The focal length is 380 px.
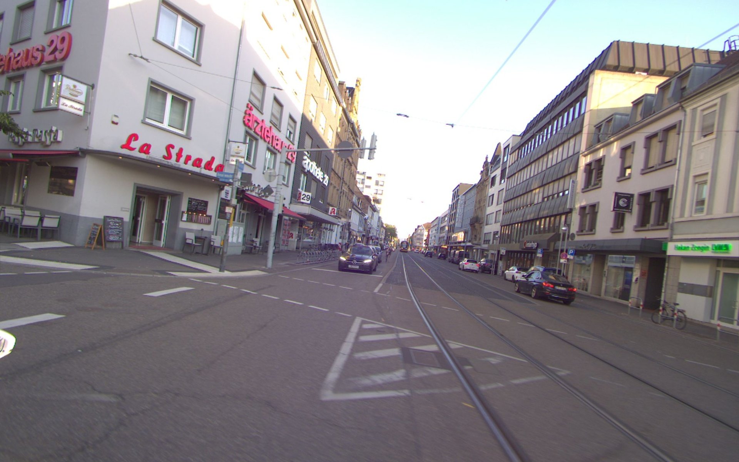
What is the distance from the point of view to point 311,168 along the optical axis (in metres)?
33.6

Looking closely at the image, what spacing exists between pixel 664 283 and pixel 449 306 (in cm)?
1606

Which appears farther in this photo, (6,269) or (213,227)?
(213,227)

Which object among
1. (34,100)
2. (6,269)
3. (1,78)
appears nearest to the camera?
(6,269)

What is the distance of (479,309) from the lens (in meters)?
11.2

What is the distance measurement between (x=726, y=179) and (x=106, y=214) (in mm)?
26044

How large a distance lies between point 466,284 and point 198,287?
1493 cm

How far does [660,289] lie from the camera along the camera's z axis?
22304 mm

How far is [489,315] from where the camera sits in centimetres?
1017

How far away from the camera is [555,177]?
3728cm

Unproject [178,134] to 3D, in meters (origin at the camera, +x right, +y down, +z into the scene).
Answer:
(-8.00, -4.25, 15.75)

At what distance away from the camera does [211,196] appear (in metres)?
17.5

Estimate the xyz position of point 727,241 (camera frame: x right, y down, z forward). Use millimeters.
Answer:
(14953, -13, 15938)

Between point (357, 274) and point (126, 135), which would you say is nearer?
point (126, 135)

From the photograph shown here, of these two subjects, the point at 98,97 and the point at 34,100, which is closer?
the point at 98,97

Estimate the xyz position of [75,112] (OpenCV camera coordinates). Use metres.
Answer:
(-10.61, -4.46, 13.62)

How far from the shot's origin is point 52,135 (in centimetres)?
1403

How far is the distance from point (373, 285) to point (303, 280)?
250 cm

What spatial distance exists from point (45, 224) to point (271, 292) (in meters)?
9.75

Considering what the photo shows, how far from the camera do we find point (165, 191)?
1583 cm

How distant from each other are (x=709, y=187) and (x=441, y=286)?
13820 millimetres

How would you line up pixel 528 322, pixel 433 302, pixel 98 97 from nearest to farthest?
pixel 528 322
pixel 433 302
pixel 98 97

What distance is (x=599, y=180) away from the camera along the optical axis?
28672 millimetres
